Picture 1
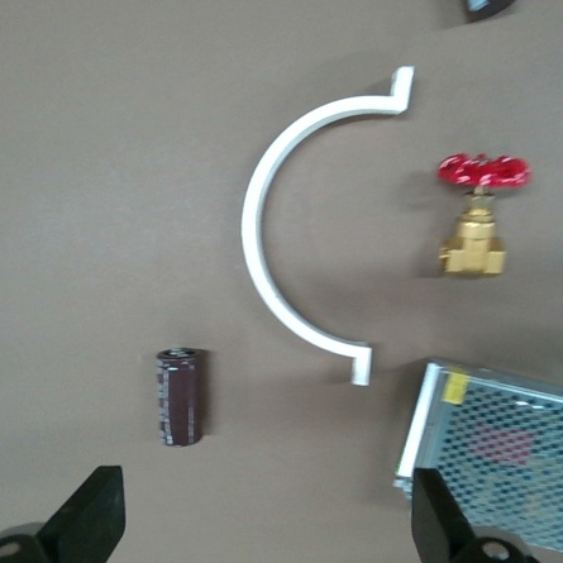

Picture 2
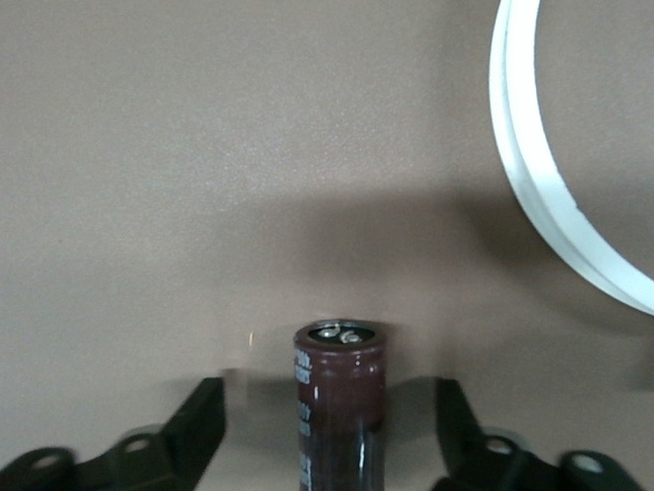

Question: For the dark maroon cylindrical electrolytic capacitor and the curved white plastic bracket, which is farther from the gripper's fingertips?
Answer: The curved white plastic bracket.

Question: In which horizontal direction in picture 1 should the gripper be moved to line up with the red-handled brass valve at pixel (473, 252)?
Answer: Right.

